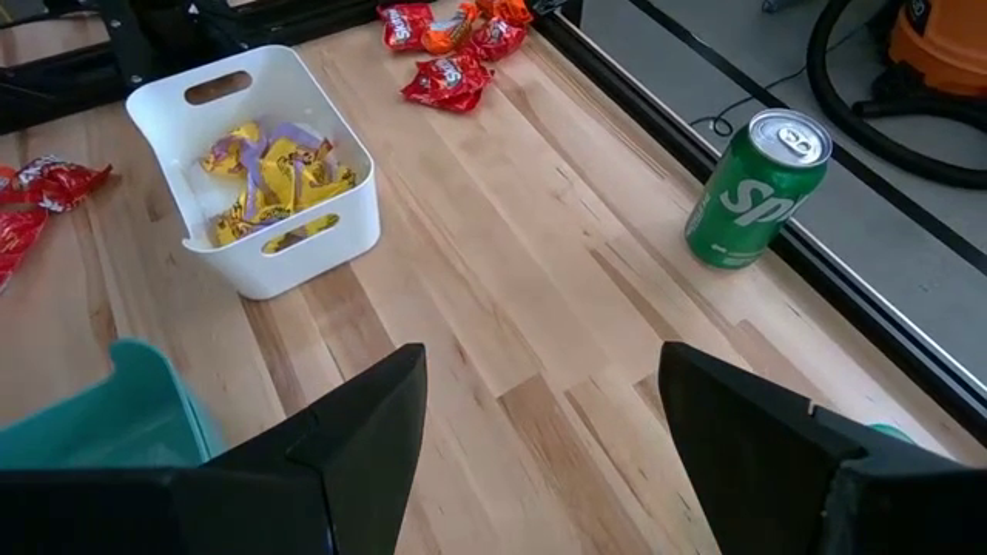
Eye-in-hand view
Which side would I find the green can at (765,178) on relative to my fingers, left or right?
Going by the photo, right.

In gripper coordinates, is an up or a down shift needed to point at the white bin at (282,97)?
The gripper should go up.

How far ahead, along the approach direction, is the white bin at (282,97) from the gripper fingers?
Something like 15.2 in.

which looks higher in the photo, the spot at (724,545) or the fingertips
In the photo, the fingertips appear higher than the spot at (724,545).

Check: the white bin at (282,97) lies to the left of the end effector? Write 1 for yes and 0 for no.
1

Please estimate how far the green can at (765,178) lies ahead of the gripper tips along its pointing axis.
9.3 in from the fingertips.

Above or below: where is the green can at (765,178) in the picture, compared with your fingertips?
The green can at (765,178) appears above the fingertips in the picture.

